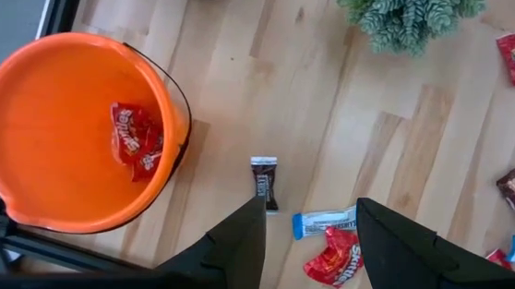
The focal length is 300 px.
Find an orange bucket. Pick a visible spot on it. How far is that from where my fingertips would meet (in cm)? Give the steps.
Where the fingertips would meet: at (312, 210), depth ≈ 11.0 cm
Orange bucket: at (64, 186), depth ≈ 28.9 cm
Forward = object depth - fingertip depth = 28.9 - 11.0 = 17.9 cm
Right of the fingertips ≈ -22.6 cm
Down from the fingertips ≈ 0.8 cm
Distance = √(forward² + right² + down²) = √(17.9² + (-22.6)² + 0.8²) = 28.8 cm
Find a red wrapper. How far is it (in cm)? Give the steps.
Location: (332, 269)
Edge pixels: (322, 282), (353, 233)
Span in pixels = √((353 - 322)² + (282 - 233)²) = 58 px
Physical span ≈ 7.0 cm
Distance = focal length × physical span / span in pixels = 300 × 7.0 / 58 = 36.2 cm
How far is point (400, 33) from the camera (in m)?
0.281
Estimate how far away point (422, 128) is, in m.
0.373
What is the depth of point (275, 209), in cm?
37.1
